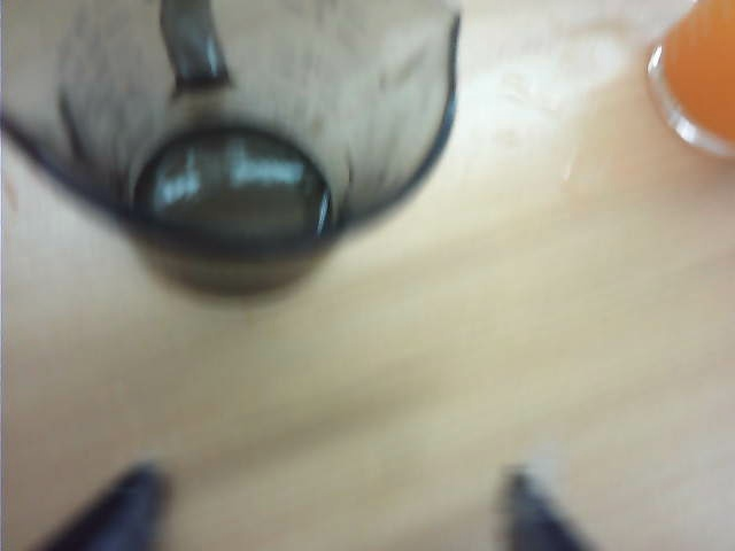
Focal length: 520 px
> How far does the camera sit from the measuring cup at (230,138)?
I'd estimate 12 centimeters.
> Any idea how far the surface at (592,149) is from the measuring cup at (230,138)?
They're about 10 centimeters apart.
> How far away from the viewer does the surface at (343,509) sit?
Somewhere near 11 centimeters.
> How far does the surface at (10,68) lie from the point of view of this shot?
About 11 centimeters.
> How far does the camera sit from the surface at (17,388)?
That's 10 centimeters.
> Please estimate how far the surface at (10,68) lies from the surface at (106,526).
Looks like 9 centimeters.
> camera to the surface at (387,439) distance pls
Maybe 12 centimeters.
